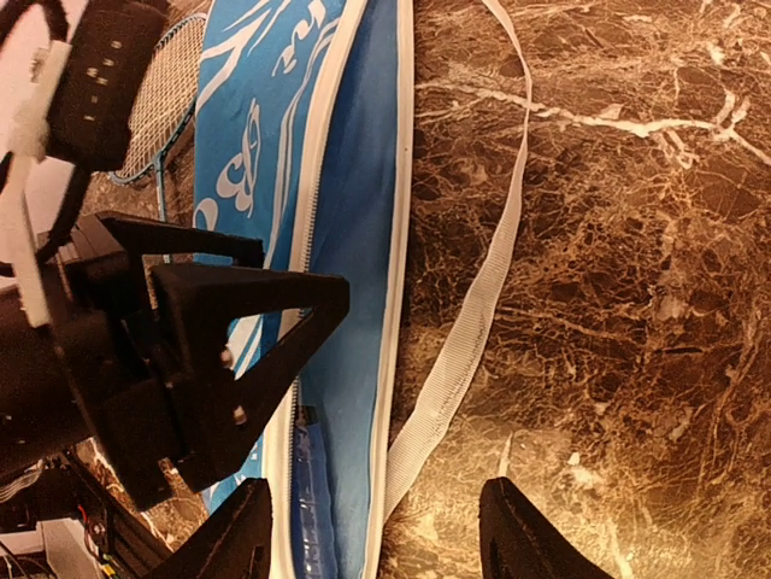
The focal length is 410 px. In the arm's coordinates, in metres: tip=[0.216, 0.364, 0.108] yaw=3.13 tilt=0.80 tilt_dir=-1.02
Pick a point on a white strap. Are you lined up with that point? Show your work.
White strap: at (453, 370)
Where the gripper would land if lowered straight down: (478, 441)
Error right in the image ≈ -0.010 m
Error up in the image ≈ 0.033 m
Image right, in the arm's axes = (cos(yaw), sin(yaw)) = (cos(3.13), sin(3.13)) = (-1.000, 0.012)
Image up, in the arm's axes = (-sin(yaw), cos(yaw)) = (-0.012, -1.000)
Move = error right × image right + error up × image up = -0.010 × (-1.000, 0.012) + 0.033 × (-0.012, -1.000) = (0.010, -0.033) m
Goal = tip + move = (0.216, 0.364) + (0.010, -0.033) = (0.226, 0.331) m
Length of the move = √(0.010² + (-0.033)²) = 0.034 m
Lined up (within 0.02 m)? 0.034 ≥ 0.02, so no
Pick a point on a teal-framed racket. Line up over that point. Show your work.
Teal-framed racket: at (164, 105)
Where the gripper would land if lowered straight down: (478, 441)
Error right in the image ≈ -0.308 m
Error up in the image ≈ 0.305 m
Image right, in the arm's axes = (cos(yaw), sin(yaw)) = (cos(3.13), sin(3.13)) = (-1.000, 0.012)
Image up, in the arm's axes = (-sin(yaw), cos(yaw)) = (-0.012, -1.000)
Move = error right × image right + error up × image up = -0.308 × (-1.000, 0.012) + 0.305 × (-0.012, -1.000) = (0.304, -0.309) m
Goal = tip + move = (0.216, 0.364) + (0.304, -0.309) = (0.520, 0.055) m
Length of the move = √(0.304² + (-0.309)²) = 0.433 m
Lined up to begin with (within 0.02 m)? 0.433 ≥ 0.02, so no
